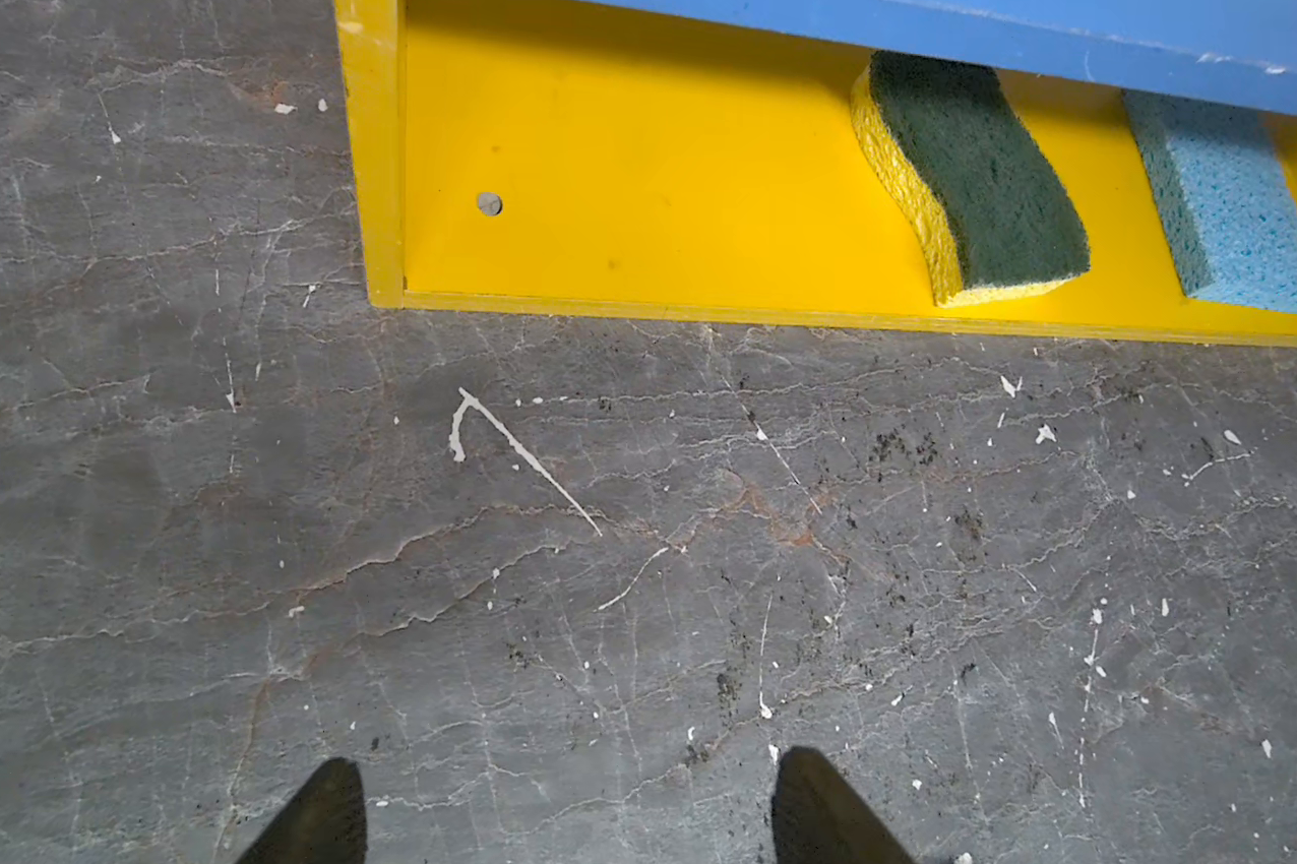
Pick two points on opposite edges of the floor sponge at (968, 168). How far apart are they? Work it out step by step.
True span: about 6.6 cm
Opposite edges: (899, 201), (1032, 138)
Apparent span = sqrt((1032 - 899)^2 + (201 - 138)^2) = 147 px
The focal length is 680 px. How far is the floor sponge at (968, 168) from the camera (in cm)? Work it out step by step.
Depth = focal length * true span / apparent span = 680 * 6.6 / 147 = 30.5 cm
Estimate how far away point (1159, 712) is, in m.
0.27
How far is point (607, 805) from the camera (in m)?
0.22
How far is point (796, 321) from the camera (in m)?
0.28
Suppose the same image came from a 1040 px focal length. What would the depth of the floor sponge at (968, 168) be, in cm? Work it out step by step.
Depth = focal length * true span / apparent span = 1040 * 6.6 / 147 = 46.7 cm
